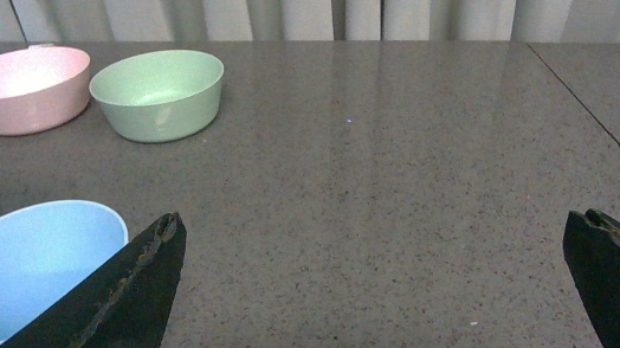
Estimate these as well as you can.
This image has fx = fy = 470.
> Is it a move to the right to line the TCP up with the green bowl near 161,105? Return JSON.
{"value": false}
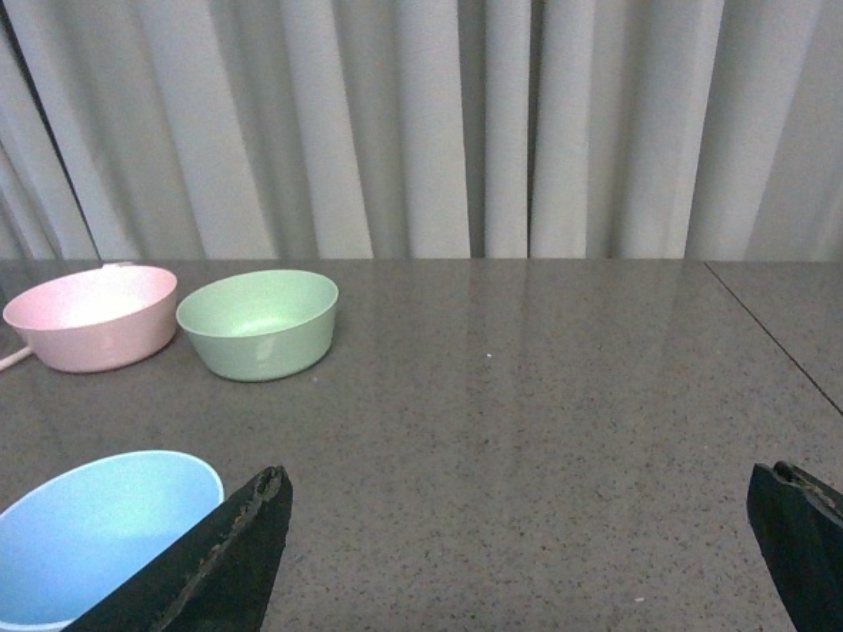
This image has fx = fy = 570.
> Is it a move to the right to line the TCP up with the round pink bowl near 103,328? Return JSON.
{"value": false}
